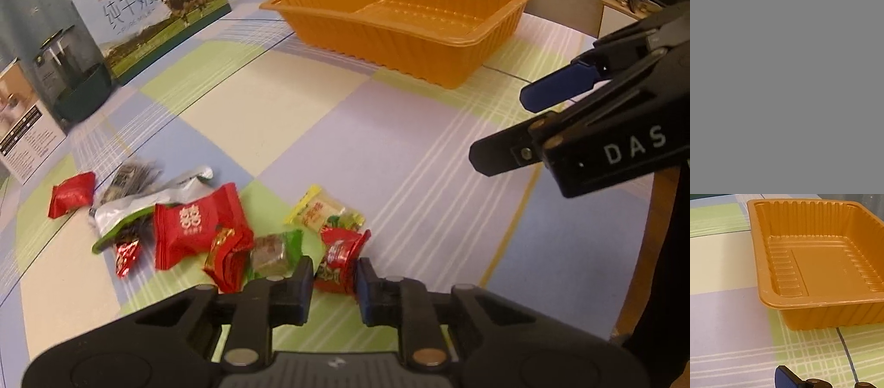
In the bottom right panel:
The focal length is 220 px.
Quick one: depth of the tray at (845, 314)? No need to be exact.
The camera is 221mm from the tray at (845, 314).
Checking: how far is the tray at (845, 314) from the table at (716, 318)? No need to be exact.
That's roughly 140mm.
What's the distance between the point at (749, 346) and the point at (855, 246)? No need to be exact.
Straight line: 280mm.
